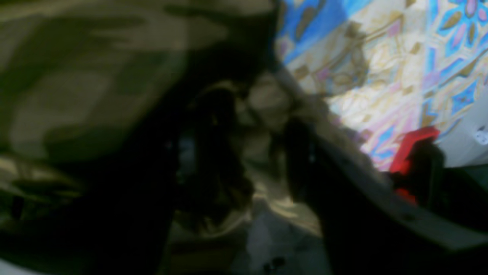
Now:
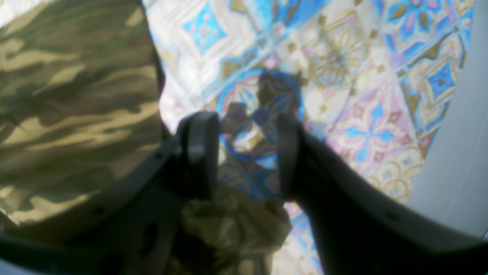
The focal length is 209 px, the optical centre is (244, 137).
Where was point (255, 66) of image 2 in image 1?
out of view
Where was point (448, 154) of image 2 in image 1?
out of view
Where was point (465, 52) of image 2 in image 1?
out of view
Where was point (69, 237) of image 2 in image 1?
on the gripper
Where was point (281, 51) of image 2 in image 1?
out of view
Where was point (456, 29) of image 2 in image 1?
out of view
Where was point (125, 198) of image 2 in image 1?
on the gripper
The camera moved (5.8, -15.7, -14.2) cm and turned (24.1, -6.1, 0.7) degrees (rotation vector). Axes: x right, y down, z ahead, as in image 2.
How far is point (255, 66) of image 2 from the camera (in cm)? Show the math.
In image 1: out of view, so can't triangulate
Estimated depth ≈ 19.1 cm
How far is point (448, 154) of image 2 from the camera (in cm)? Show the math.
In image 1: out of view, so can't triangulate
Estimated depth ≈ 25.5 cm
